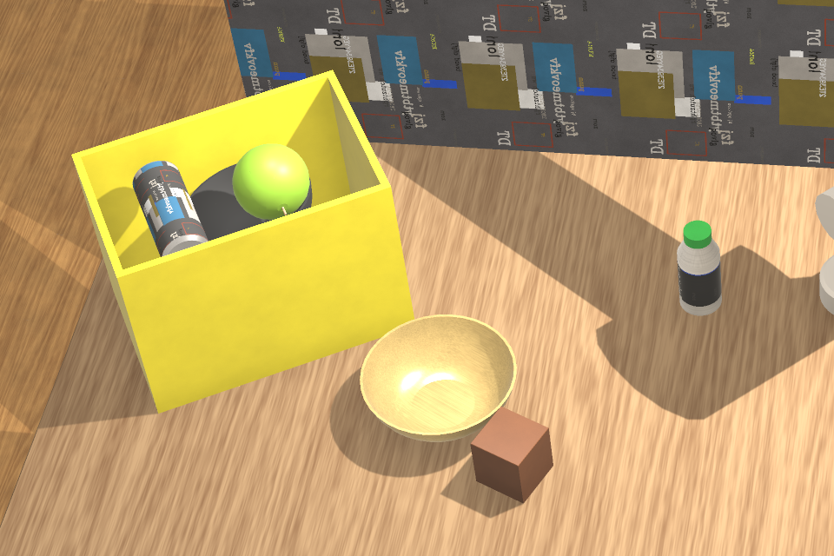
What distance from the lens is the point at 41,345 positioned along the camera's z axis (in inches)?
157.48

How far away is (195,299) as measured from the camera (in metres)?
2.601

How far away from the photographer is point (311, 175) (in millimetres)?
2805

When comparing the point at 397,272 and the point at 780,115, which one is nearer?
the point at 397,272

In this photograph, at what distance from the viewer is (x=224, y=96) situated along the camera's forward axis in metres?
4.352

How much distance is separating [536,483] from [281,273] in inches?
13.74

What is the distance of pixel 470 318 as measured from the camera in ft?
8.758

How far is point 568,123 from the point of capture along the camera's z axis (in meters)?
3.345

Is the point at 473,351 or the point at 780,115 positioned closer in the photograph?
the point at 473,351

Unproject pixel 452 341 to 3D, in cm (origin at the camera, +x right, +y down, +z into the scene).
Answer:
(3.8, 6.9, 268.6)

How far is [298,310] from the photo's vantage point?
2665 millimetres

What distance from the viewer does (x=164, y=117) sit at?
433.3 centimetres

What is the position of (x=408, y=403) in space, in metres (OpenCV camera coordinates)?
(-0.009, 0.135, 2.664)

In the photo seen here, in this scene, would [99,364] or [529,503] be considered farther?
[99,364]

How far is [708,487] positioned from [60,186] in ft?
6.449

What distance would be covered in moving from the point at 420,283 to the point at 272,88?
705 mm

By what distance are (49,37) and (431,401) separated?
80.98 inches
